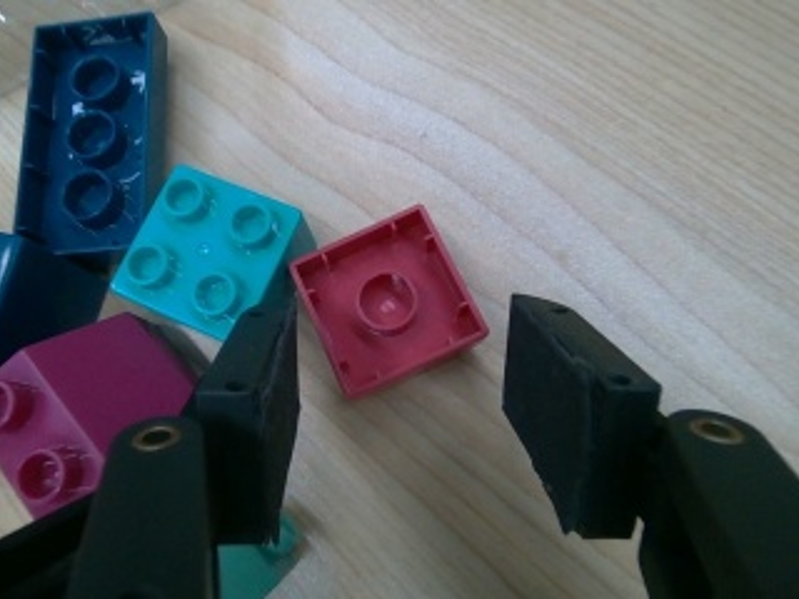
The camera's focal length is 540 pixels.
> With x increasing rightward in the image, would sorting the list [the small teal block at pixel (x=220, y=238), the red toy brick at pixel (x=393, y=313)] by ascending x leave it unchanged?
Yes
> Suppose the red toy brick at pixel (x=393, y=313) and the teal plastic building block at pixel (x=255, y=565) switched positions. On which side of the teal plastic building block at pixel (x=255, y=565) would the red toy brick at pixel (x=393, y=313) then be, left or right?
Left
> Suppose the wrist-camera picture is spun 180 degrees. Of the small teal block at pixel (x=220, y=238) or the teal plastic building block at pixel (x=255, y=565), which ends up closer to the image's top?
The teal plastic building block
